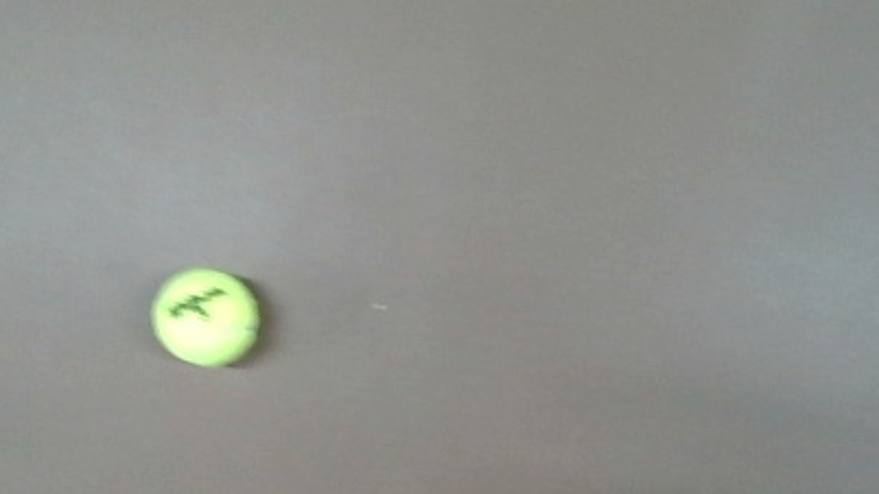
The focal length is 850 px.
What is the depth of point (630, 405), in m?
0.62
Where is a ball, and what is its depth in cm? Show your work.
Pixel: (206, 315)
Endpoints: (154, 318), (259, 318)
Size in pixels = 259 − 154 = 105 px
True size ≈ 7.3 cm
Distance = focal length × true size / size in pixels = 850 × 7.3 / 105 = 59.1 cm
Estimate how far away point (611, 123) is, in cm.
60.3
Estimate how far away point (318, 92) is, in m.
0.62
